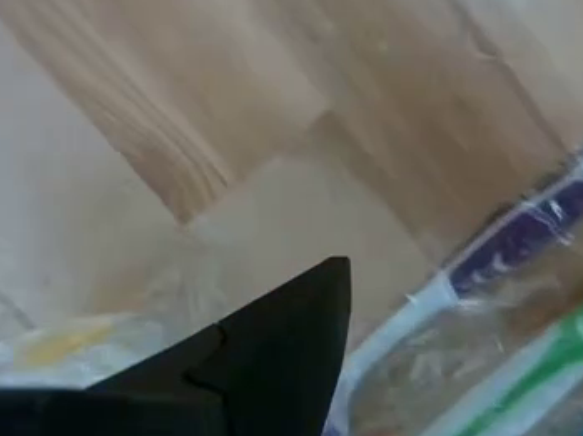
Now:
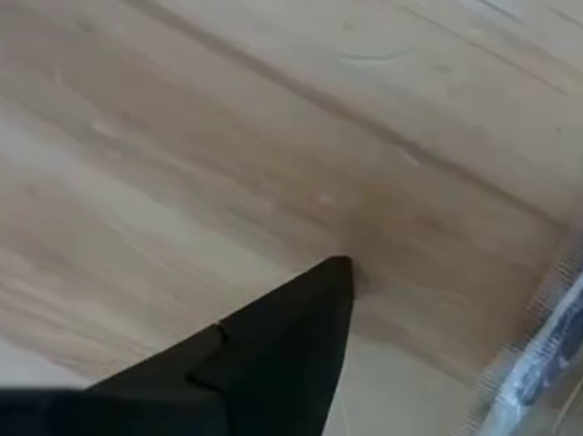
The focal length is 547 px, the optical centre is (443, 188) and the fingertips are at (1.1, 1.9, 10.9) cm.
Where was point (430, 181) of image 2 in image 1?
[476, 69]
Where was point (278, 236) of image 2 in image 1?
[329, 61]
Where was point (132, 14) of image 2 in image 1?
out of view
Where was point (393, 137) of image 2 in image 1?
[465, 20]
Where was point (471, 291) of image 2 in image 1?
[466, 177]
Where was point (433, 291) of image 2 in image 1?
[435, 164]
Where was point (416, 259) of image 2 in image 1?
[435, 130]
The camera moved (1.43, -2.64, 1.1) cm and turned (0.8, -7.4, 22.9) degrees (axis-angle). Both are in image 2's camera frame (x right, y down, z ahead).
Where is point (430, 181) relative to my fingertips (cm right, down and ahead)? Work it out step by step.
Match in image 1: (476, 69)
Lens distortion: small
With the camera's turn undone = (476, 69) rotated by (-0.8, 7.4, -22.9) degrees = (498, 58)
Shift in y = 58 - 181 = -123 px
Pixels from centre = 58 - 188 = -130 px
Depth = (focal length × move down - pixels from centre × move ahead) / shift = (547 × (-2.64) - (-130) × 1.1) / (-123) = (-1444.08 - (-143)) / (-123) = -1301.08 / (-123) = 10.6 cm
Right of the camera = (x - centre x) × depth / focal length = (430 - 443) × 10.6 / 547 = -0.3 cm
Down from the camera = (y - centre y) × depth / focal length = (181 - 188) × 10.6 / 547 = -0.1 cm
Offset = (right, down, depth) - fingertips = (-0.3, -0.1, 10.6) - (1.1, 1.9, 10.9) = (-1.4, -2.0, -0.3) cm
Is that point where the fingertips would close? no
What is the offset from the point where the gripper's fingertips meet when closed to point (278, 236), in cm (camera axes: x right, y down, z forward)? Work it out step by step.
Match in image 1: (329, 61)
Lens distortion: small
With the camera's turn undone = (329, 61) rotated by (-0.8, 7.4, -22.9) degrees = (362, 111)
Shift in y = 111 - 236 = -125 px
Pixels from centre = 111 - 188 = -77 px
Depth = (focal length × move down - pixels from centre × move ahead) / shift = (547 × (-2.64) - (-77) × 1.1) / (-125) = (-1444.08 - (-84.7)) / (-125) = -1359.38 / (-125) = 10.9 cm
Right of the camera = (x - centre x) × depth / focal length = (278 - 443) × 10.9 / 547 = -3.3 cm
Down from the camera = (y - centre y) × depth / focal length = (236 - 188) × 10.9 / 547 = 1.0 cm
Offset = (right, down, depth) - fingertips = (-3.3, 1.0, 10.9) - (1.1, 1.9, 10.9) = (-4.4, -0.9, 0.0) cm
Is that point where the fingertips would close? maybe
